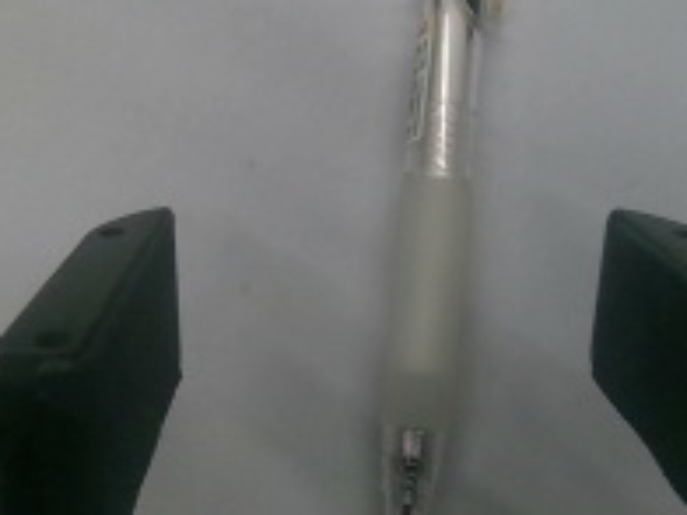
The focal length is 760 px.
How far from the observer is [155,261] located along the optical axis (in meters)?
0.09

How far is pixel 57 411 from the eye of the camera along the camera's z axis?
0.204ft

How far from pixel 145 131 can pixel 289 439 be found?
0.06 meters

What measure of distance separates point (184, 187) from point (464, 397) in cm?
5.9

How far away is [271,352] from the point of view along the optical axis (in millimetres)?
124

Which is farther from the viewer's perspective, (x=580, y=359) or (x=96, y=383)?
(x=580, y=359)

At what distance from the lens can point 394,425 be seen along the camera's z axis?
0.374ft

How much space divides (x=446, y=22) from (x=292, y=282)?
0.171 feet

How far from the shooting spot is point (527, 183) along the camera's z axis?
13.3 centimetres

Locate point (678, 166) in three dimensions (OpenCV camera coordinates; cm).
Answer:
(5.8, -1.6, 13.4)

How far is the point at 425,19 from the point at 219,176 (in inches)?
1.81

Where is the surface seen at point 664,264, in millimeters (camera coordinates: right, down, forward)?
(34, 1, 83)

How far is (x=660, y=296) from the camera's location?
3.32 inches

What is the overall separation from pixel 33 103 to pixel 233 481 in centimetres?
7.6

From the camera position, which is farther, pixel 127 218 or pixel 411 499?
pixel 411 499

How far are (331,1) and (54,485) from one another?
0.349 ft

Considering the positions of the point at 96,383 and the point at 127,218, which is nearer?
the point at 96,383

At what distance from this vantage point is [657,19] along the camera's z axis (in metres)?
0.14

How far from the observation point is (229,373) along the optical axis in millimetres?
123

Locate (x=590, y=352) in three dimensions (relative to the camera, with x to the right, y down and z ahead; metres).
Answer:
(0.038, 0.014, 0.120)

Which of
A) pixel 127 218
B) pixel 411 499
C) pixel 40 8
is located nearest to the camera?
pixel 127 218

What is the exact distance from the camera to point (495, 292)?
0.418 feet

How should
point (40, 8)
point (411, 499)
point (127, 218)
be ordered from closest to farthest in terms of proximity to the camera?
point (127, 218) → point (411, 499) → point (40, 8)
